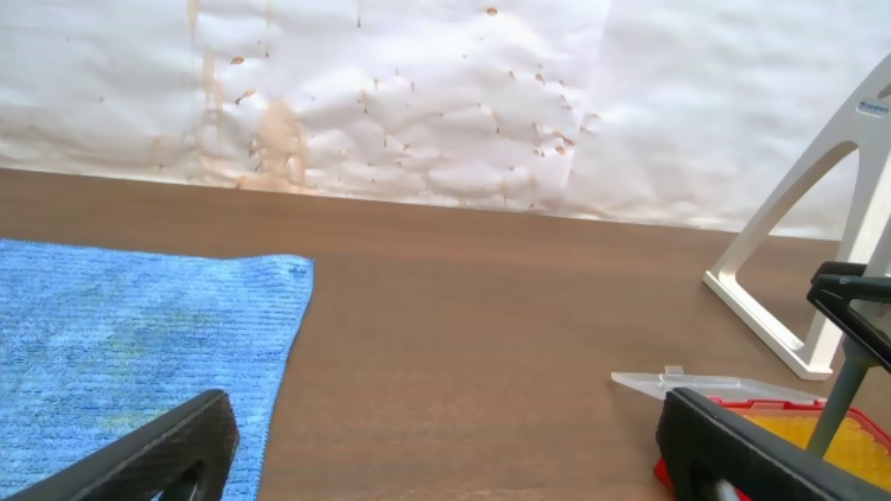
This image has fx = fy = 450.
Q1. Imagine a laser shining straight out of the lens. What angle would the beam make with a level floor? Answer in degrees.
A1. 29

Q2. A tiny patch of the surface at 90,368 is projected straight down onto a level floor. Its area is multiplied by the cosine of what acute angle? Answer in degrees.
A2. 1

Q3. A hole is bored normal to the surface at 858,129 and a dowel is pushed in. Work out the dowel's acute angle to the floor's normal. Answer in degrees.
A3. 90

